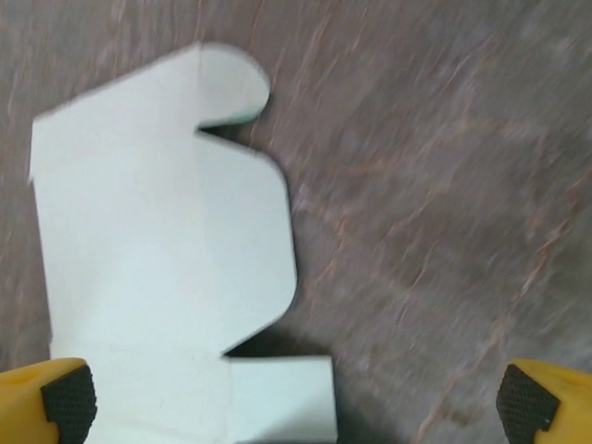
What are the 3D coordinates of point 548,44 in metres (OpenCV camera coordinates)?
(0.077, -0.054, 0.125)

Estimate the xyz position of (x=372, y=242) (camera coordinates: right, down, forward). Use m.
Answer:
(0.030, 0.008, 0.161)

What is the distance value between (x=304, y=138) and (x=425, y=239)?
6.4cm

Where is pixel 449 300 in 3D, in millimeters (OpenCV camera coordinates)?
(56, 29, 149)

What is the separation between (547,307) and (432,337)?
0.04 meters

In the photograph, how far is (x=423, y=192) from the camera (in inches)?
5.88

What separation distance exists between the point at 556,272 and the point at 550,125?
0.152 feet

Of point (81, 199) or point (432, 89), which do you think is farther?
point (81, 199)

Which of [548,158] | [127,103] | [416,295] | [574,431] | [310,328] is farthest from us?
[127,103]

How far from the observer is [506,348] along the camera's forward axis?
0.14 metres

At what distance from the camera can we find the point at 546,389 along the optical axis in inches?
3.00

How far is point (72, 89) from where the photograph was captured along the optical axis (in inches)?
9.84

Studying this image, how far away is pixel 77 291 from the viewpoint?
0.24 metres

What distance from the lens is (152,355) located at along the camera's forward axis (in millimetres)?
213

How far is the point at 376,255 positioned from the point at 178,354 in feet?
0.37

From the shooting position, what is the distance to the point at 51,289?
256mm

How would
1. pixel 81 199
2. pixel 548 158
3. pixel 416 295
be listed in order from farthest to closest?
pixel 81 199 → pixel 416 295 → pixel 548 158

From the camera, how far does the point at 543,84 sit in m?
0.13

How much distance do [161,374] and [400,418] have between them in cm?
12.0

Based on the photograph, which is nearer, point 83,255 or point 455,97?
point 455,97

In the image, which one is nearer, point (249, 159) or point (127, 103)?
point (249, 159)

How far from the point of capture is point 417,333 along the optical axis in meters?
0.16

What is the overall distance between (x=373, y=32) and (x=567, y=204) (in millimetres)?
89
